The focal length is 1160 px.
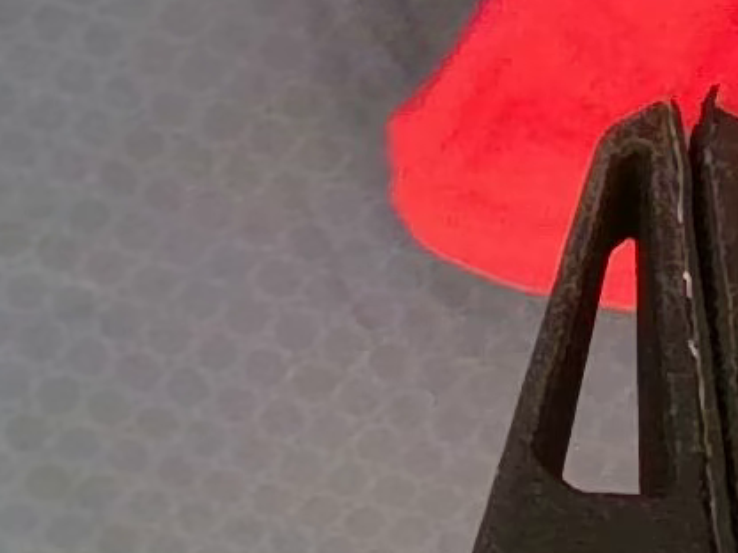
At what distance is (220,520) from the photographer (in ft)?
0.682

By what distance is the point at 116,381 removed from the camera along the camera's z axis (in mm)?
207

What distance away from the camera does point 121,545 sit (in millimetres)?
209

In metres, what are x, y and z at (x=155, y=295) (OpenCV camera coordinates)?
(-0.034, 0.003, 0.206)

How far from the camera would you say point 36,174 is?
20.6 centimetres

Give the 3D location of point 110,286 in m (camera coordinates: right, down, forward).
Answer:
(-0.041, 0.001, 0.206)

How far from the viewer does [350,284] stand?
0.666 ft

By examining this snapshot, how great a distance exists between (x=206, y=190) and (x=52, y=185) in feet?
0.083

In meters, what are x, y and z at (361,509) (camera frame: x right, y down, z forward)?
(0.000, 0.040, 0.206)

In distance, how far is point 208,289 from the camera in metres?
0.205

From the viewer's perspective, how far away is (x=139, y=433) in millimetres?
207

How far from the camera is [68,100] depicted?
0.205m

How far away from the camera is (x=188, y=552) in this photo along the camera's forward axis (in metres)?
0.209
